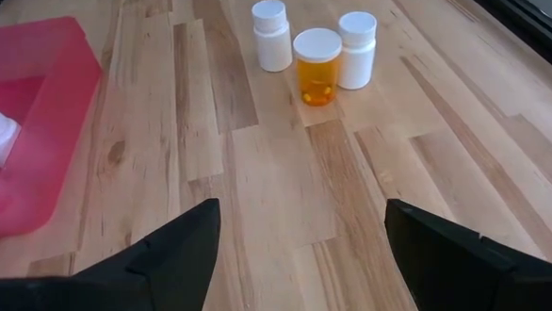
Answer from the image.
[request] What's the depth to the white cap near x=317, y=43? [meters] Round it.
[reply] 0.28 m
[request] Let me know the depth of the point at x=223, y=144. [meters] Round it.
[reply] 0.31 m
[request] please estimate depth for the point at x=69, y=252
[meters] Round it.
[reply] 0.26 m
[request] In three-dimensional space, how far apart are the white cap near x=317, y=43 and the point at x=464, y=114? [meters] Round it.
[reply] 0.16 m
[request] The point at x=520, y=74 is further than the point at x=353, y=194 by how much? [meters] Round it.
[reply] 0.06 m
